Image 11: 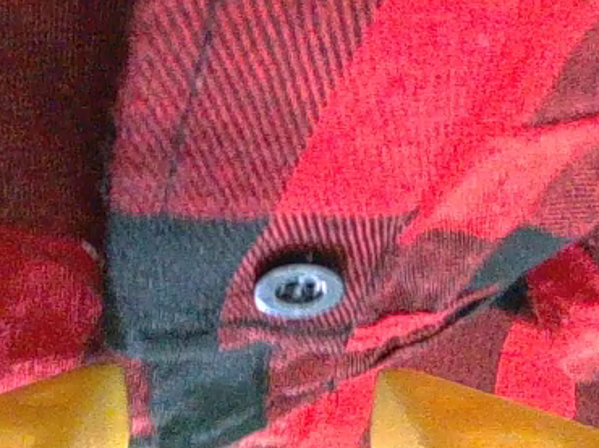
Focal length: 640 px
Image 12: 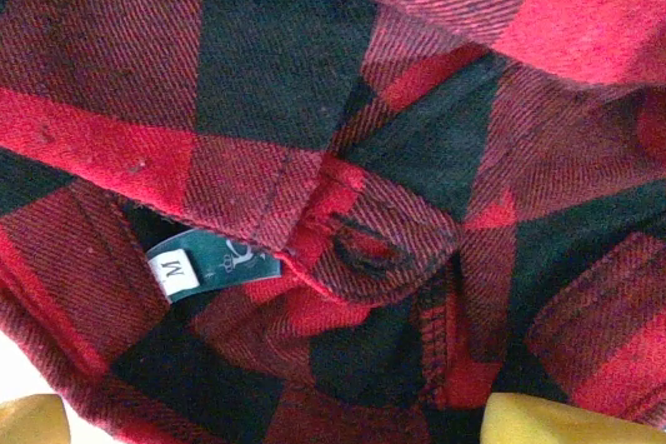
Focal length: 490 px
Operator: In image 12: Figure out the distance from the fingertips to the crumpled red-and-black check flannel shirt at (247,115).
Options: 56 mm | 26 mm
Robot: 56 mm
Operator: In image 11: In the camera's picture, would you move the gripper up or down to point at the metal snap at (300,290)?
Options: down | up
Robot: up
